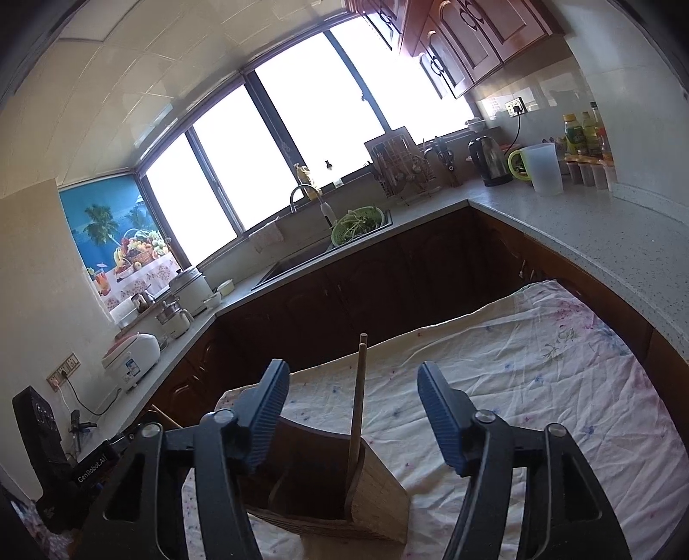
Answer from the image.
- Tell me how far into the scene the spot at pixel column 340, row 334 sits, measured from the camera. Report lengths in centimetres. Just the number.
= 134.5
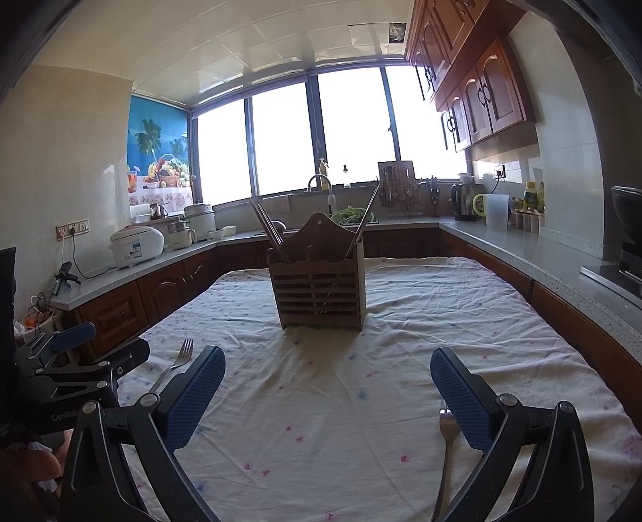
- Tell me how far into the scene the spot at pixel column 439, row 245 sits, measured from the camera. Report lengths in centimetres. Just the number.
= 128.9
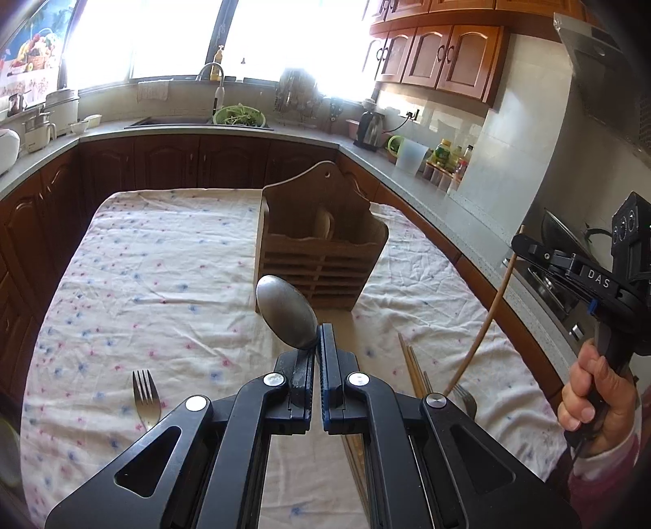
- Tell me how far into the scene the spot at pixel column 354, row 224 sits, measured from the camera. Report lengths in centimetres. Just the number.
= 33.2
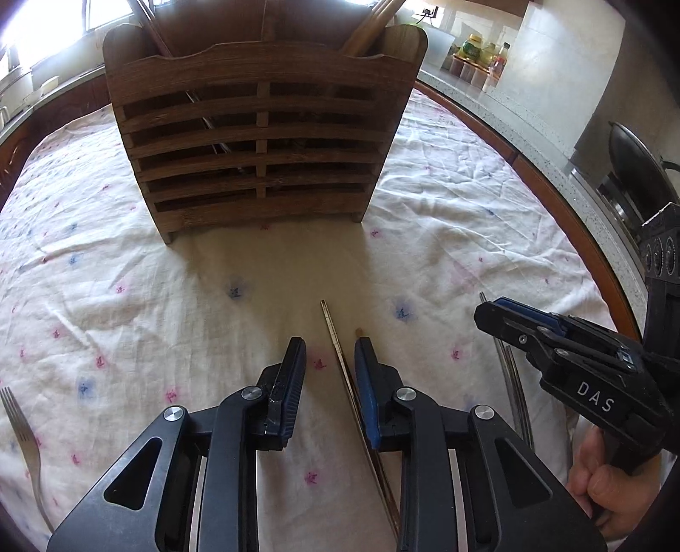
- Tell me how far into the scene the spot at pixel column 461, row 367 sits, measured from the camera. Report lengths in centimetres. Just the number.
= 13.5
